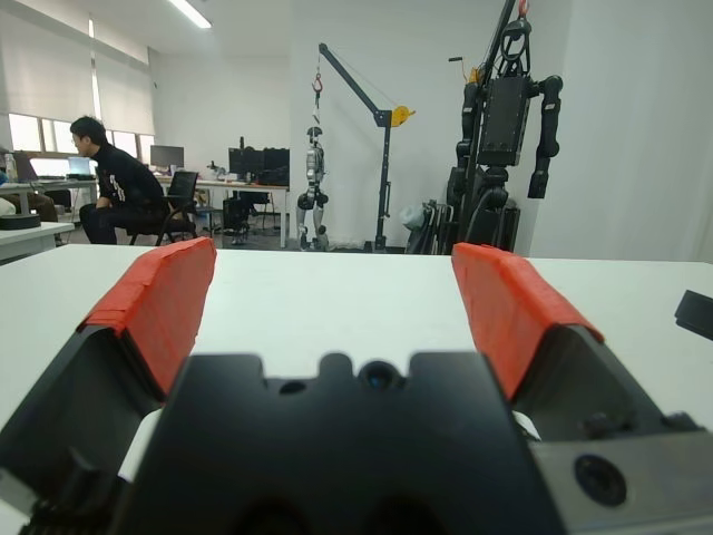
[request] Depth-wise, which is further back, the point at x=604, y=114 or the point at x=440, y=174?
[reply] point at x=440, y=174
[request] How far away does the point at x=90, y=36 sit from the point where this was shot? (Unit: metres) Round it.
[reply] 3.4
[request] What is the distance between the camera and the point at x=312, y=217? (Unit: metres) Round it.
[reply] 2.9
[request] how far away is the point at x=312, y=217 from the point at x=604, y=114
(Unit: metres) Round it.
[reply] 2.3
